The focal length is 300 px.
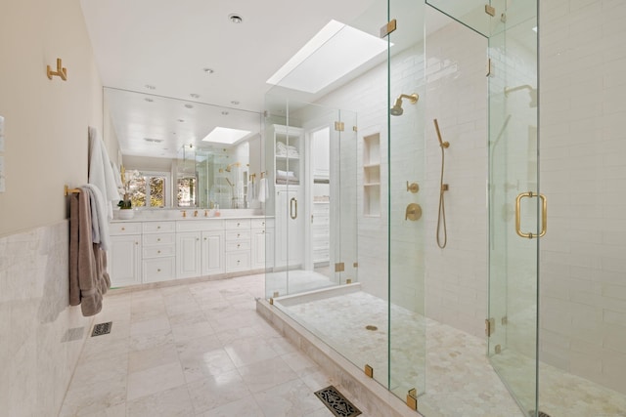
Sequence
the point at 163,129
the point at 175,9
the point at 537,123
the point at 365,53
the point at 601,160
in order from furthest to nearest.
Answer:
the point at 163,129, the point at 365,53, the point at 175,9, the point at 601,160, the point at 537,123

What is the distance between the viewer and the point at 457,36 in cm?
249

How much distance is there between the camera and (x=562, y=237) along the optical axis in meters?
1.90

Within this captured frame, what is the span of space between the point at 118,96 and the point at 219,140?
1397 mm

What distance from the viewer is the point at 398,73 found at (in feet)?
5.19

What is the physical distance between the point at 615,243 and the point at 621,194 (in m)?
0.27

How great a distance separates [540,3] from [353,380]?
2.66m

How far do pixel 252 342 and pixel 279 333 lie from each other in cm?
25

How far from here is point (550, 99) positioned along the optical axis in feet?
6.32

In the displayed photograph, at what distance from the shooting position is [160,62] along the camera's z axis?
311 centimetres

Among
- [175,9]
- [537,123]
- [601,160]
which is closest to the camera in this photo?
[537,123]

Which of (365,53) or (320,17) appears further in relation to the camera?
(365,53)

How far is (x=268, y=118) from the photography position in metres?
3.55

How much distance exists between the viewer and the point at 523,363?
164cm

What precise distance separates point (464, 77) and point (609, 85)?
96 centimetres

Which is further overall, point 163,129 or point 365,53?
point 163,129

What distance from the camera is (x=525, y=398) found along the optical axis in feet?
4.99

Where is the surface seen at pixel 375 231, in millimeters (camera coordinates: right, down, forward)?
(688, 260, 3334)

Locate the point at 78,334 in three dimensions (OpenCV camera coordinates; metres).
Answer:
(-1.64, 0.88, 2.10)

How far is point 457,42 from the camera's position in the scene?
8.14 feet

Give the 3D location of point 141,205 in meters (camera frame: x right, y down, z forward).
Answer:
(-2.39, -0.04, 4.20)

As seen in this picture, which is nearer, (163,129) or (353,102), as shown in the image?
(353,102)

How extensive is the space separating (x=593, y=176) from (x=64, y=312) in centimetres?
319
